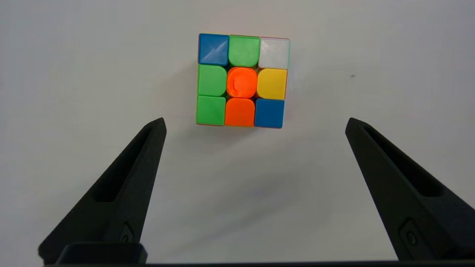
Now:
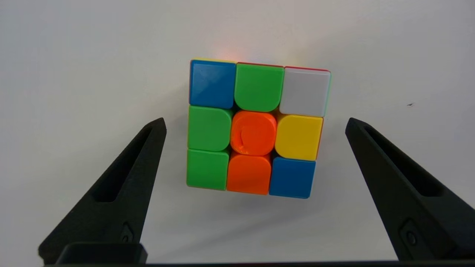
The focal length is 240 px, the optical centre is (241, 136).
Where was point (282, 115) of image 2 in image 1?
[260, 68]
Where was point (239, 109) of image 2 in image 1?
[232, 65]
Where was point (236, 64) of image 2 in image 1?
[229, 36]
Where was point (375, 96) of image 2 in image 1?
[327, 70]
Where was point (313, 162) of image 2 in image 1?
[282, 101]
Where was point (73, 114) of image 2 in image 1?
[96, 92]
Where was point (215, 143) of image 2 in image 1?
[216, 90]
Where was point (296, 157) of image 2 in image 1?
[271, 98]
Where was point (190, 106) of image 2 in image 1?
[199, 65]
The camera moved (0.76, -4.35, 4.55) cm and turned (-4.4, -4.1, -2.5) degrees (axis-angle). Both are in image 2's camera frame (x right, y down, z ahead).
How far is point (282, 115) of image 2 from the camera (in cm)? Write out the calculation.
Match in image 1: (260, 68)
Lens distortion: small
Without the rotation = (260, 68) rotated by (4.4, 4.1, 2.5) degrees = (282, 48)
Parallax in y = 48 - 115 = -67 px
Pixels from centre = 48 - 136 = -88 px
Depth = (focal length * move down - pixels from centre * move ahead) / parallax = (240 * (-4.35) - (-88) * 4.55) / (-67) = (-1044 - (-400.4)) / (-67) = -643.6 / (-67) = 9.6 cm
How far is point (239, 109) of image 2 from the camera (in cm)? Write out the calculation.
Match in image 1: (232, 65)
Lens distortion: small
Without the rotation = (232, 65) rotated by (4.4, 4.1, 2.5) degrees = (253, 44)
Parallax in y = 44 - 109 = -65 px
Pixels from centre = 44 - 136 = -92 px
Depth = (focal length * move down - pixels from centre * move ahead) / parallax = (240 * (-4.35) - (-92) * 4.55) / (-65) = (-1044 - (-418.6)) / (-65) = -625.4 / (-65) = 9.6 cm
